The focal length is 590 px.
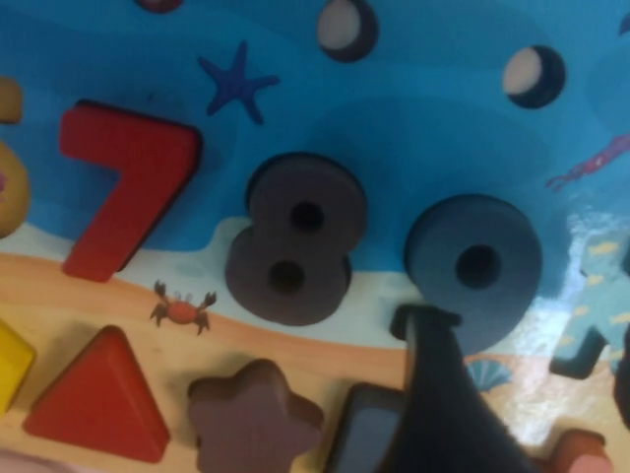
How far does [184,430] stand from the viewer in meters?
0.158

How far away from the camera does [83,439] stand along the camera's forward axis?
15.7 cm

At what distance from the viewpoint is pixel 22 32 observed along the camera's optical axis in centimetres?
12.3

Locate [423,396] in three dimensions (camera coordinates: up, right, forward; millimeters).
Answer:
(-21, 16, 83)

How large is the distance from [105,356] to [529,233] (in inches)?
4.03

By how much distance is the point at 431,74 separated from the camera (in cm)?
12.2

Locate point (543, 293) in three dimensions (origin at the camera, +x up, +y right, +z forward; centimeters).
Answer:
(-1.2, 5.4, 13.8)

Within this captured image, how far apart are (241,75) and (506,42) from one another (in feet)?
0.176

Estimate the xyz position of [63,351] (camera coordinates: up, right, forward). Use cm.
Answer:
(-2.7, -6.2, 15.2)

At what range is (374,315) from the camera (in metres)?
0.143

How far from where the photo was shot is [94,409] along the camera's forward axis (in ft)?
0.498

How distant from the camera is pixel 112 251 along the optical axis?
13.4 centimetres

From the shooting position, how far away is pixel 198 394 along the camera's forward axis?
5.89 inches

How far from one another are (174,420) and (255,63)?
9.4cm

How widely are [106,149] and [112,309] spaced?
4.2cm

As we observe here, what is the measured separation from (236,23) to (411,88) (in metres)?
0.038

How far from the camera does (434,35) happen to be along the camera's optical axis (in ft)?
0.392

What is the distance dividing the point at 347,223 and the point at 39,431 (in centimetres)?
9.9
